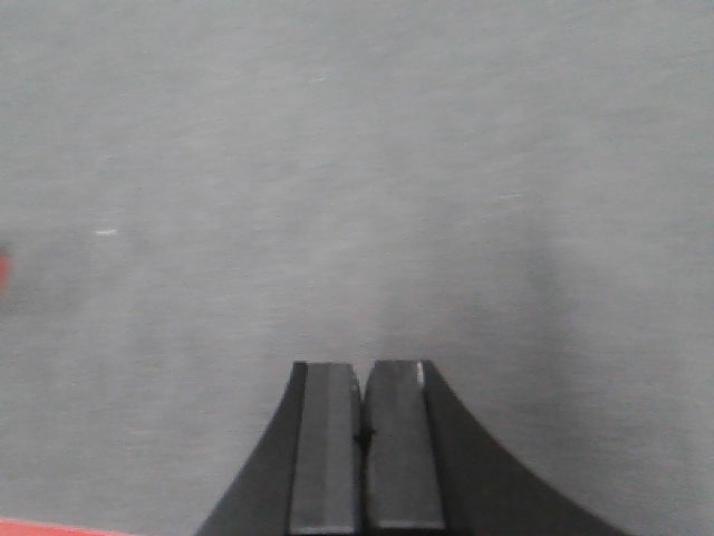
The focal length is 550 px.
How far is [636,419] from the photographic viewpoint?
0.732 ft

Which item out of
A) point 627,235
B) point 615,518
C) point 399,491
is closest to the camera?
point 399,491

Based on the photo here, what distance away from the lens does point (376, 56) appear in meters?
0.31

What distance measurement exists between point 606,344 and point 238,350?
0.527 feet

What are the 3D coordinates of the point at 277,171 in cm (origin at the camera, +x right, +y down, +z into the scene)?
(-4.1, -3.9, 28.6)

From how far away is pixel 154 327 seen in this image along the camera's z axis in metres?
0.26

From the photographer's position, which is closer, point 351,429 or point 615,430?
point 351,429

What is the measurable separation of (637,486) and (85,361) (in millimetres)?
242

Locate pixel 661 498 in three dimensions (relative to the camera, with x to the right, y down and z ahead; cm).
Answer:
(11.5, 9.5, 21.0)

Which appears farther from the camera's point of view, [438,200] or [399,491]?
[438,200]

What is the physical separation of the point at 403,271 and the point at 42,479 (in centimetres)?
18.2

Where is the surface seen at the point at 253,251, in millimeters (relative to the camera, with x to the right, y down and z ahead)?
(-50, 2, 270)

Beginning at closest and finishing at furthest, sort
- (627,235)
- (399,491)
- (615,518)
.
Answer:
(399,491) < (615,518) < (627,235)

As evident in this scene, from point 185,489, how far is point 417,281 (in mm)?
133

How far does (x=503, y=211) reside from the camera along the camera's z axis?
26.2 cm

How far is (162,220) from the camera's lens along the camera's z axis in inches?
11.19

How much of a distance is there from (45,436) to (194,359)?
73 millimetres

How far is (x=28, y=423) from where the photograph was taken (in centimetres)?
25.1

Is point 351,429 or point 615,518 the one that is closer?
point 351,429

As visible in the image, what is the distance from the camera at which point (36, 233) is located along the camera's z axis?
0.962 feet

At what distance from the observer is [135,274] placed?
0.900ft

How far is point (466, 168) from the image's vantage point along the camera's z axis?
27.2 cm

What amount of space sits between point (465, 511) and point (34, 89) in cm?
36.4
